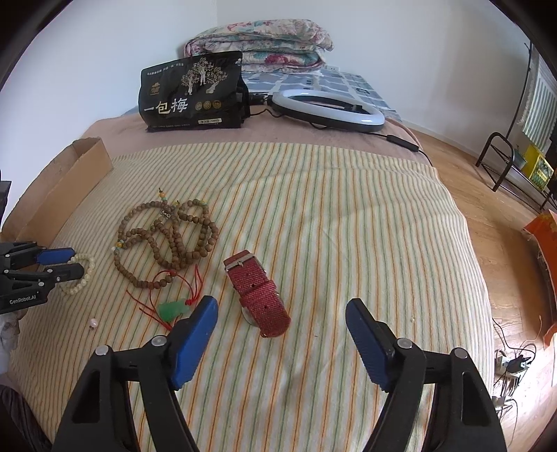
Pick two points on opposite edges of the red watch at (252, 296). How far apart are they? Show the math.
Real size: about 2.1 cm
Edges: (240, 302), (275, 286)
Size in the image = sqrt((275 - 240)^2 + (302 - 286)^2) = 38 px
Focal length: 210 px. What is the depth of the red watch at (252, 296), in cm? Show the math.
Distance from the camera = focal length * real size / size in the image = 210 * 2.1 / 38 = 11.6 cm
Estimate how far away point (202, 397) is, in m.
0.114
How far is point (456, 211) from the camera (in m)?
0.228
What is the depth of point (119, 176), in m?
0.260
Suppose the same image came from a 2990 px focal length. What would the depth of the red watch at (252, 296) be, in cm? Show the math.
Distance from the camera = focal length * real size / size in the image = 2990 * 2.1 / 38 = 165.2 cm
